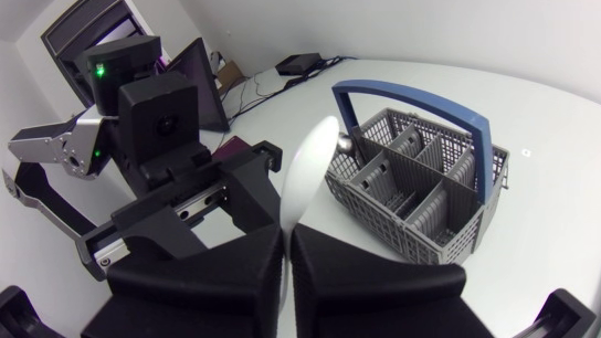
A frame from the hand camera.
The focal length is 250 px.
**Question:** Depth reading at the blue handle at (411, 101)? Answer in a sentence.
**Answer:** Relative to the camera, the blue handle at (411, 101) sits at a depth of 8.1 inches.

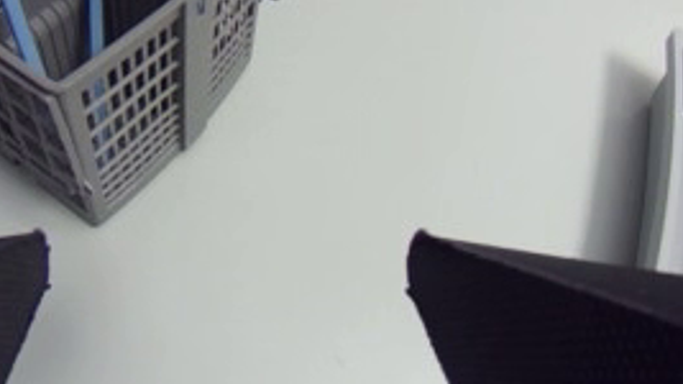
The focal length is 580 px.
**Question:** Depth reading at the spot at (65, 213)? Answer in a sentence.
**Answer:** Relative to the camera, the spot at (65, 213) sits at a depth of 10.8 inches.

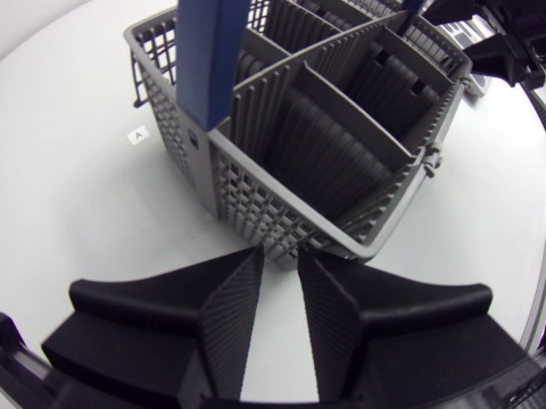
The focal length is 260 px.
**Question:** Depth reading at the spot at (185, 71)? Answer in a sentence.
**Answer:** Relative to the camera, the spot at (185, 71) sits at a depth of 2.9 inches.

